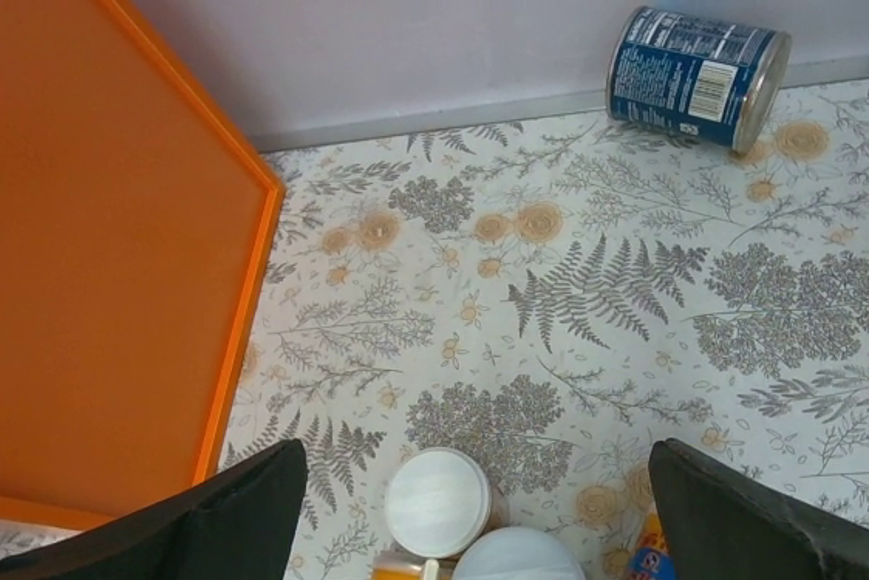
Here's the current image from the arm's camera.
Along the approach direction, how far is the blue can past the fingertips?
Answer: 0.36 meters
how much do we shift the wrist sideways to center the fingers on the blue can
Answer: right 0.15 meters
